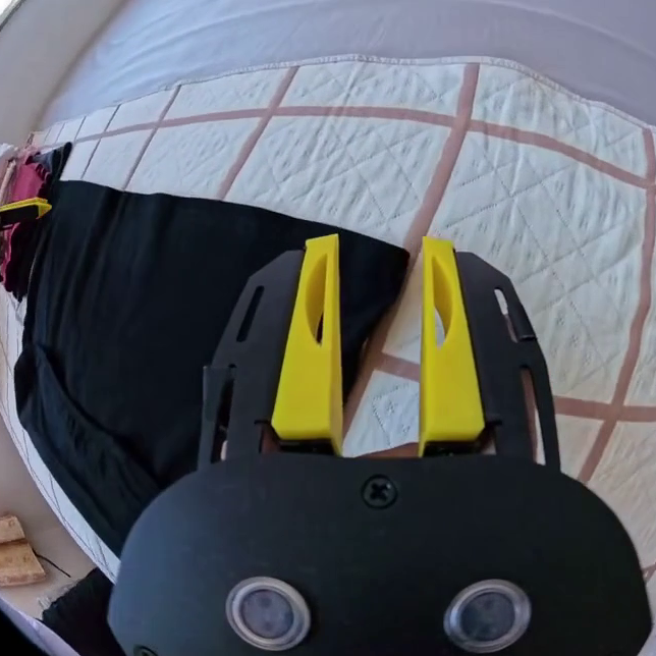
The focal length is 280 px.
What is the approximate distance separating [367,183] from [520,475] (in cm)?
22.3

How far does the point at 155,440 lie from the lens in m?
0.28

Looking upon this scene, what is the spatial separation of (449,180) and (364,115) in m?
0.11

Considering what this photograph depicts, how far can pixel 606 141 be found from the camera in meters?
0.13

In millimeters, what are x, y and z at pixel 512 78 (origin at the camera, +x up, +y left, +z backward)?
(231, -164, -158)

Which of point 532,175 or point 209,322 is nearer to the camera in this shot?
point 532,175

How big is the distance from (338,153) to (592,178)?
22.7cm

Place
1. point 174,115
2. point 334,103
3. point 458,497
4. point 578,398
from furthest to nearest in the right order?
1. point 174,115
2. point 334,103
3. point 578,398
4. point 458,497

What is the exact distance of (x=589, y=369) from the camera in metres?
0.15

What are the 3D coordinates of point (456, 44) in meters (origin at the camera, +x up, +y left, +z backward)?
(0.293, -0.120, -0.176)

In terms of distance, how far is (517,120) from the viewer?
162mm

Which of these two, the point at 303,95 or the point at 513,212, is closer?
the point at 513,212

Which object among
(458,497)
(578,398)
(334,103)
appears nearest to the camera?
(458,497)

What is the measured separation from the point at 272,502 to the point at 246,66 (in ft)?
1.43

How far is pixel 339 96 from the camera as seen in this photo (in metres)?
0.22

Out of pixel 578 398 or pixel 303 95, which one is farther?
pixel 303 95

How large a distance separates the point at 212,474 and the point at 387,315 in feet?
0.56

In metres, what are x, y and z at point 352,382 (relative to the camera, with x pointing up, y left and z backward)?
(-0.041, -0.018, -0.215)

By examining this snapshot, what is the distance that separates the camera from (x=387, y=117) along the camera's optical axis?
205 mm

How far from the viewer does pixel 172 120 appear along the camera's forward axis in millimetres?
302

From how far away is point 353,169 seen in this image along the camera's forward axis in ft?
0.71

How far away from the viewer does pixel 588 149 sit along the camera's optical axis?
0.14m

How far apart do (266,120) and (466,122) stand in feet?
0.67
